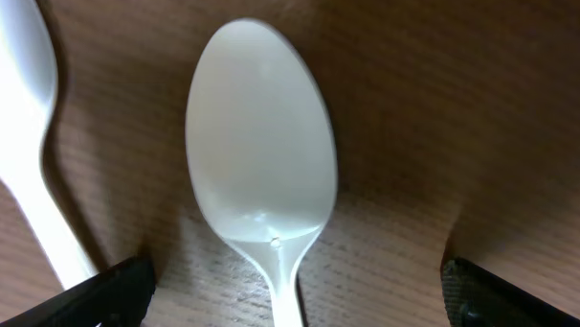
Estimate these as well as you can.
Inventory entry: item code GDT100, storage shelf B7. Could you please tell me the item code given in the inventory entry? GDT100
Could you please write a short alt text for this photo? Two white spoons lie on a brown surface, with dark gripper tips at the lower edge.
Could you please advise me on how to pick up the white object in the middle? Grip it gently by its thin handle so that it doesn't bend or slip.
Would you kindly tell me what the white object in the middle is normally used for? It is normally used for scooping or stirring food or drink.
Estimate depth: the white plastic spoon near x=263, y=154. About 8.0 cm
